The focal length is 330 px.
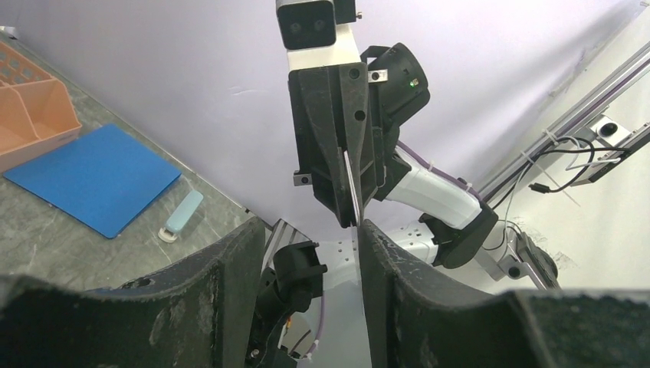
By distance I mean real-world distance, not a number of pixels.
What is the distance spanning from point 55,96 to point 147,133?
252 mm

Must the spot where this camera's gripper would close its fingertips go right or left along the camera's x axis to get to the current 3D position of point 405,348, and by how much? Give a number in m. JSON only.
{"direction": "right", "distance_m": 0.022}

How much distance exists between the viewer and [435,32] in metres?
0.667

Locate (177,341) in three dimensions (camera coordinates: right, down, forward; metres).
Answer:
(-0.028, 0.029, 0.062)

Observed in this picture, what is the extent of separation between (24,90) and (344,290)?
2.243ft

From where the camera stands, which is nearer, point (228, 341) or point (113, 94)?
point (228, 341)

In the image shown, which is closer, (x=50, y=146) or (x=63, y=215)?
(x=63, y=215)

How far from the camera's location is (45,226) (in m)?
0.430

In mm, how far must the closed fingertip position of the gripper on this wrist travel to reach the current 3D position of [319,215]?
665

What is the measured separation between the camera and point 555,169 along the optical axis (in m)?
0.681

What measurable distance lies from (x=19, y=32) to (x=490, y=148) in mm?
1077

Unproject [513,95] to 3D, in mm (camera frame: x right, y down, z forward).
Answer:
(416, -199, 720)

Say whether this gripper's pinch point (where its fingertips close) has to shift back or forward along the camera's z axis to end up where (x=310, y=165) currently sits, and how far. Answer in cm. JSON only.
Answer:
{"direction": "forward", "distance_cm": 12.4}

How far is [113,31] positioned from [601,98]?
98.6 cm

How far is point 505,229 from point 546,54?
39.5 cm

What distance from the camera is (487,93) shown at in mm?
718

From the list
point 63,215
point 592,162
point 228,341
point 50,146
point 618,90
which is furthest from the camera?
point 618,90

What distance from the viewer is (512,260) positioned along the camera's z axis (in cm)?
73.5

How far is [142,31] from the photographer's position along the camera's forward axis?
0.682m

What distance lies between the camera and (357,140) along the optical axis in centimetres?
23.0

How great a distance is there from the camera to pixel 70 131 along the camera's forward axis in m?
0.528

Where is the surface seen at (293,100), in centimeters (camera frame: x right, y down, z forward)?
(-2.4, -6.7, 26.0)

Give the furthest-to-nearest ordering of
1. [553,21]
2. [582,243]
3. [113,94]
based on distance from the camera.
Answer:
[582,243], [113,94], [553,21]

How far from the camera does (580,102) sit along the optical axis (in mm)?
650

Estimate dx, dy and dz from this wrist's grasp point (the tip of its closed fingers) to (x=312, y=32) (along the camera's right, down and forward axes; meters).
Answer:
(-0.003, -0.134, 0.102)

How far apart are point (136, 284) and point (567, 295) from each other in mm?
82

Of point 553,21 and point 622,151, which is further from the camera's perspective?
point 553,21
